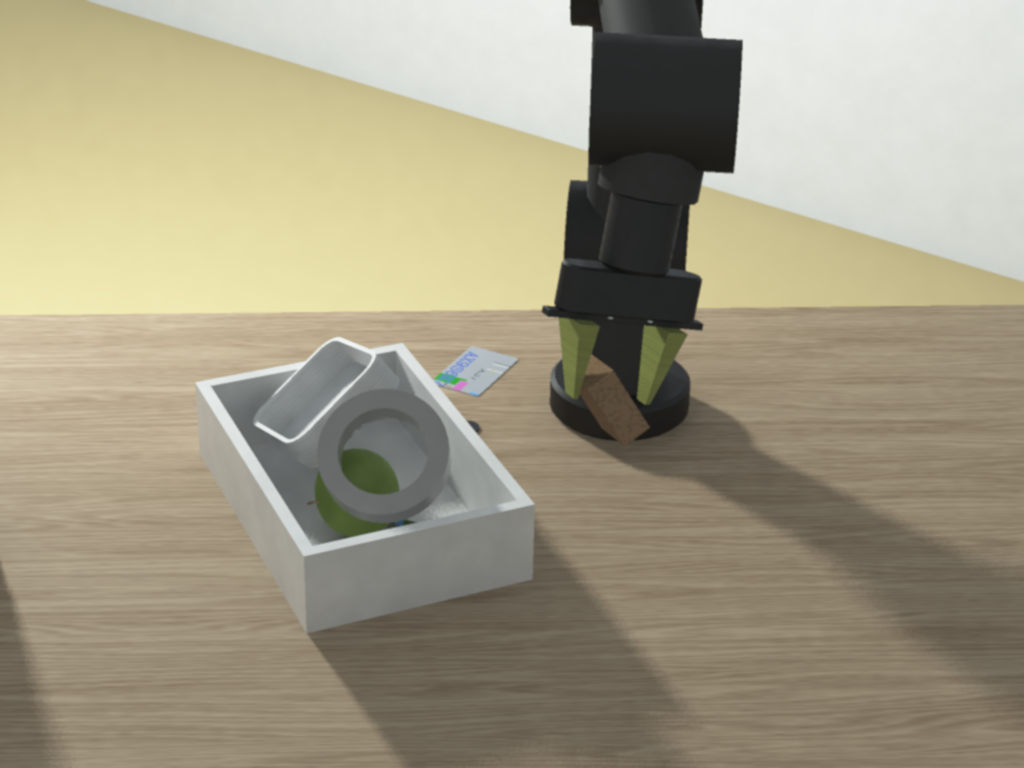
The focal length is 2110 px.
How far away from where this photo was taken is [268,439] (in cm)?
195.2

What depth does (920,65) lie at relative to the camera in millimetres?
4130

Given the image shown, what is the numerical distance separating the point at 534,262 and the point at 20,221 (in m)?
1.065

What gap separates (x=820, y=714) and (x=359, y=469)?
437mm

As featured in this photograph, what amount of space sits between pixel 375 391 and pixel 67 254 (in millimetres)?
2565

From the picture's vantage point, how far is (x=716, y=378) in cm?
208.2

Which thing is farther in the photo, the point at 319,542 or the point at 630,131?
the point at 319,542

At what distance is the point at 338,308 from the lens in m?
4.028

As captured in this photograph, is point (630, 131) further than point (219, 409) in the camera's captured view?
No

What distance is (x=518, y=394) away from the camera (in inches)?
80.59

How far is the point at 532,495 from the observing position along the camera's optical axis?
6.199 feet

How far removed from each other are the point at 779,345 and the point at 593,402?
538 mm

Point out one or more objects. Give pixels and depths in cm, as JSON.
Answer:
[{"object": "tray", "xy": [319, 395], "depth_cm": 191.9}]

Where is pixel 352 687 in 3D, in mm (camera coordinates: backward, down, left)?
(-1644, 236, 124)

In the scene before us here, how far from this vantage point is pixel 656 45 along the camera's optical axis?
5.171ft

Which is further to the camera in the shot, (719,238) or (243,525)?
(719,238)

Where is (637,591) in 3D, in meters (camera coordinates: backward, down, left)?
(-1.763, 0.173, -0.105)

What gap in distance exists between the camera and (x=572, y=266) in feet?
5.287
